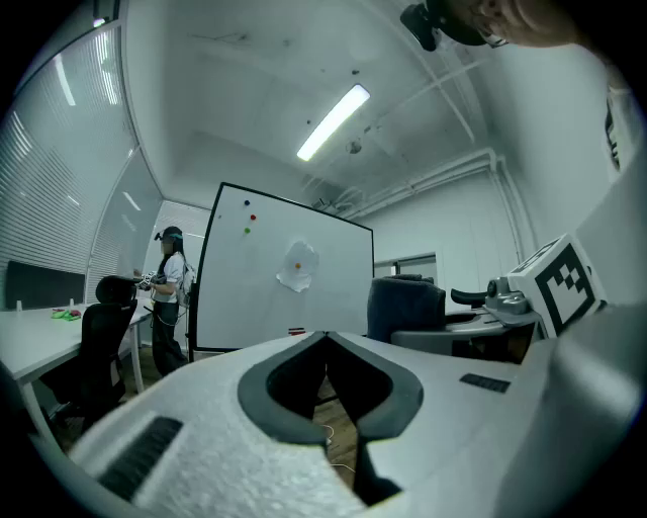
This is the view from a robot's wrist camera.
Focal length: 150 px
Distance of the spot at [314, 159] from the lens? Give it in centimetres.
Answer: Approximately 272.1 centimetres.
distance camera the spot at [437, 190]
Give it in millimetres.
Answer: It's 2048 millimetres away.
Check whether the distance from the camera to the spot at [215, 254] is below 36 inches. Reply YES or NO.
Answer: YES
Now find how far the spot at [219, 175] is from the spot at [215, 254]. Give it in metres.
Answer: That's roughly 2.587 metres.
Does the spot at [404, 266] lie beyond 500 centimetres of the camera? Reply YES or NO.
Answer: NO
